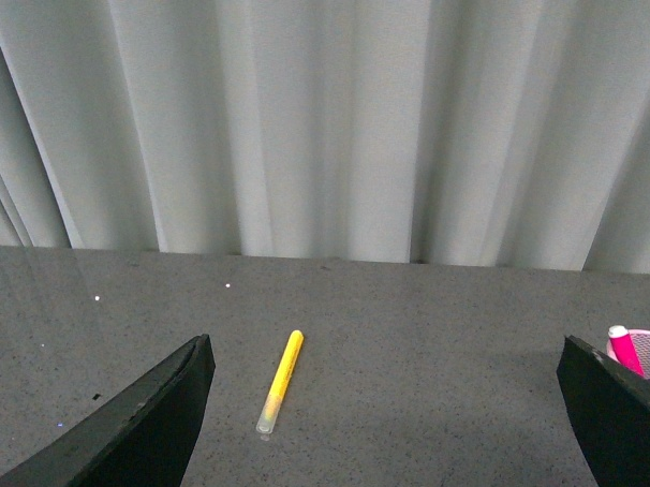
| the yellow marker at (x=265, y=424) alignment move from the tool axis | 3.2 in left, then 10.2 in down |
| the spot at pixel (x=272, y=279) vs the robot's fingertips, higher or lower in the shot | higher |
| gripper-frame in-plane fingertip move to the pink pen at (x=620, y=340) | 9.7 in right, then 7.4 in down |
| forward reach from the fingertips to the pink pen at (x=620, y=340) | 8.9 in |
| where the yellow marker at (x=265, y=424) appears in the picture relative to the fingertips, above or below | below |
